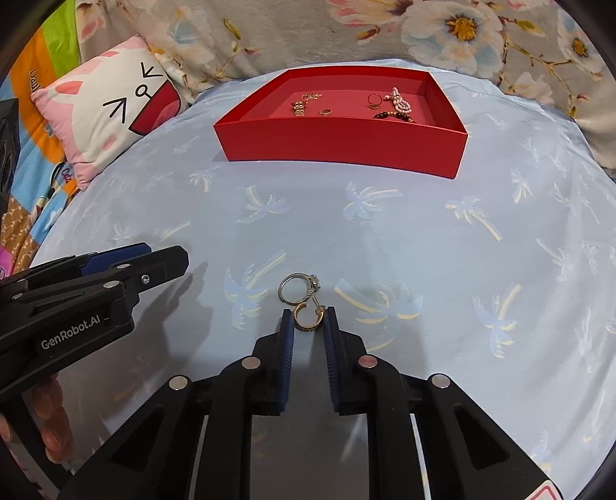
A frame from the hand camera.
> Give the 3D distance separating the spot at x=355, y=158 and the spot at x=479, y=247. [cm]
13.1 centimetres
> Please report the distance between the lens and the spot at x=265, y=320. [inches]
5.2 inches
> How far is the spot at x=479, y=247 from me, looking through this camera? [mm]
139 millimetres
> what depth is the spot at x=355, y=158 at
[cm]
20.0 centimetres
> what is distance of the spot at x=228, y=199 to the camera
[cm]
20.0 centimetres
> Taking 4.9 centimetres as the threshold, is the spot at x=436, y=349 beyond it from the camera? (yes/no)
yes
